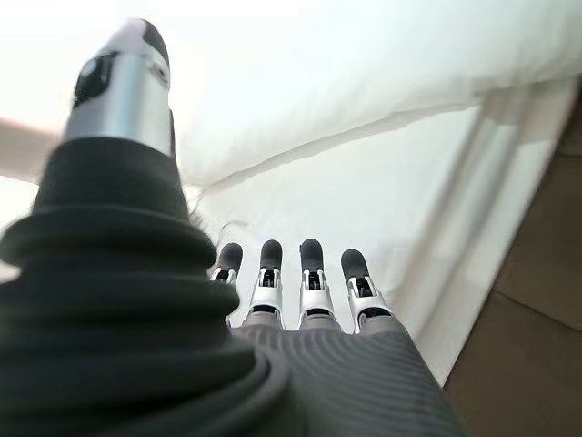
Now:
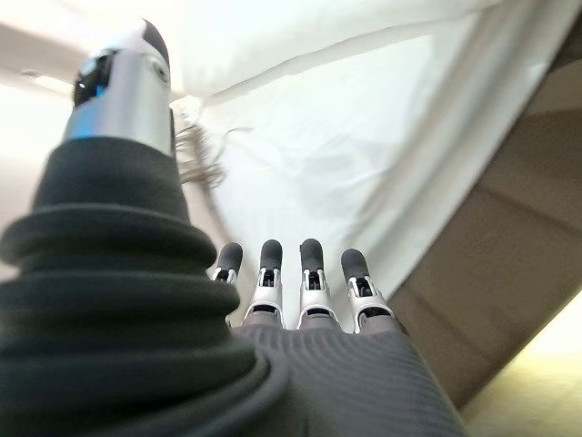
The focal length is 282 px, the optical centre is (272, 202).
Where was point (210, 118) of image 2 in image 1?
[209, 206]
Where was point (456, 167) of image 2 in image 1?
[471, 274]
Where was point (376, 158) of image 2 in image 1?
[383, 268]
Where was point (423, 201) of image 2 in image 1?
[442, 313]
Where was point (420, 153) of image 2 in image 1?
[430, 262]
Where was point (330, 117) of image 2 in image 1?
[328, 218]
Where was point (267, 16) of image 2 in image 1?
[261, 125]
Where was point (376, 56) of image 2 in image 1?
[368, 164]
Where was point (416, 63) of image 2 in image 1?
[409, 173]
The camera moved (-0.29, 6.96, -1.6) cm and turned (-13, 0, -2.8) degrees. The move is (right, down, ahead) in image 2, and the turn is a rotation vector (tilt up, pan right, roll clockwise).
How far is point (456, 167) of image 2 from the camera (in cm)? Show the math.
Match in image 1: (471, 274)
Lens distortion: too large to triangulate
Depth by eye ≈ 42.7 cm
